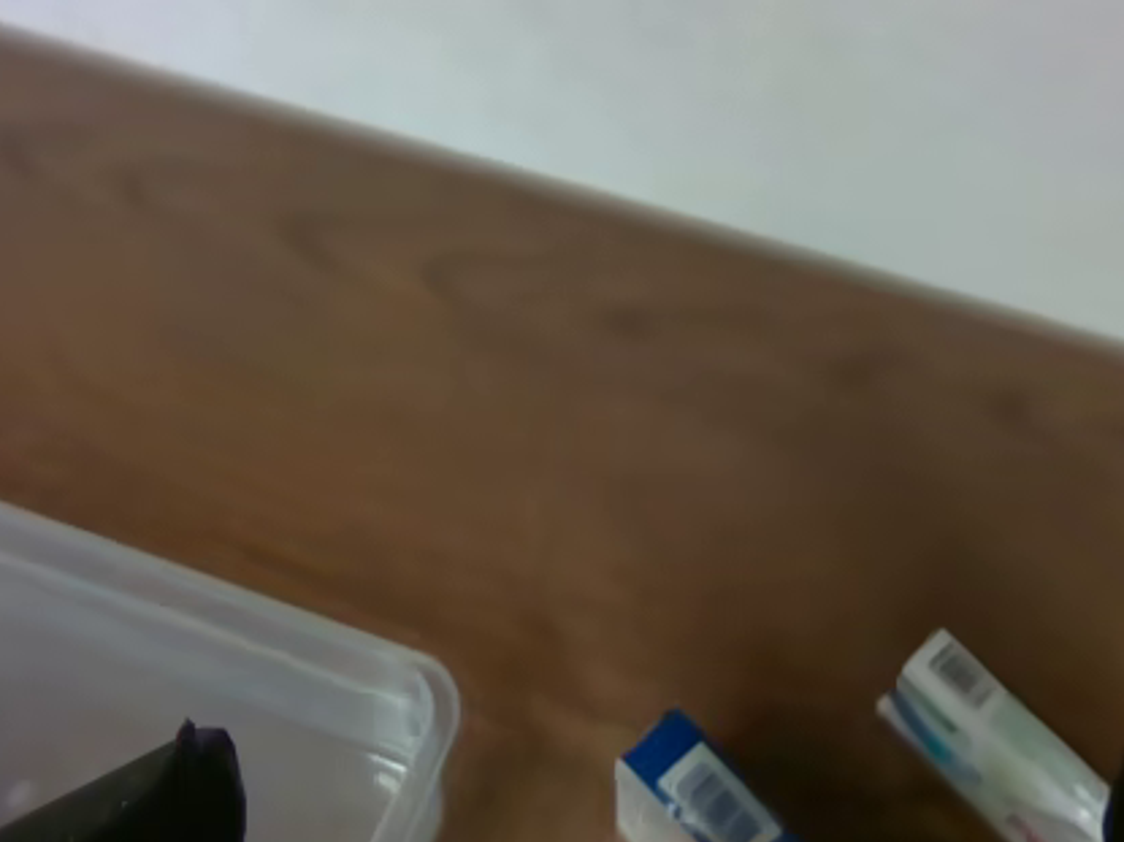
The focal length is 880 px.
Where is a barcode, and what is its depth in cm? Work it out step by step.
Location: (954, 664)
Edges: (941, 652), (987, 698)
Span in the image = √((987 − 941)² + (698 − 652)²) = 65 px
Physical span ≈ 2.4 cm
Distance from the camera = focal length × physical span ÷ span in the image = 880 × 2.4 ÷ 65 = 32.5 cm
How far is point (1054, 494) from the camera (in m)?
0.466
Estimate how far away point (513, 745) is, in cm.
35.7
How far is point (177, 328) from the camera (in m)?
0.462
